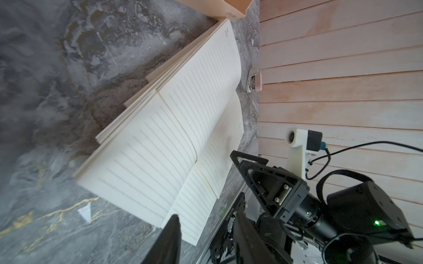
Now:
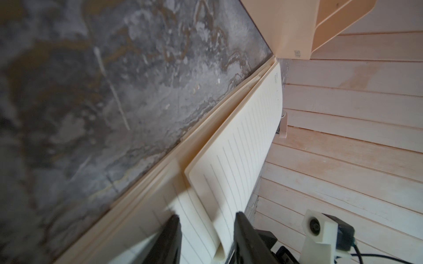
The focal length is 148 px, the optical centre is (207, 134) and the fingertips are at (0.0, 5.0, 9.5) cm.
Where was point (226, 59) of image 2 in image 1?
[166, 30]
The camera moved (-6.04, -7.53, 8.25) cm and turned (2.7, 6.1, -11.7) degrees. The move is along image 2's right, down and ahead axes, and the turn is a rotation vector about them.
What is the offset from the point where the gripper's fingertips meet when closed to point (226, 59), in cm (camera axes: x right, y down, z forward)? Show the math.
In image 1: (166, 30)
Lens distortion: small
Corrected for the turn = (166, 30) rotated by (-2.7, -6.1, 11.7) degrees = (172, 30)
Disparity in x = 172 - 226 = -54 px
Pixels from centre = 172 - 207 = -35 px
Depth = (focal length * move right - pixels from centre * move ahead) / disparity = (148 * (-6.04) - (-35) * 8.25) / (-54) = (-893.92 - (-288.75)) / (-54) = -605.17 / (-54) = 11.2 cm
Right of the camera ~ 1.4 cm
Down from the camera ~ -5.3 cm
Offset = (right, down, depth) - fingertips = (1.4, -5.3, 11.2) - (0.0, 5.0, 9.5) = (1.4, -10.3, 1.7) cm
Between the fingers? no
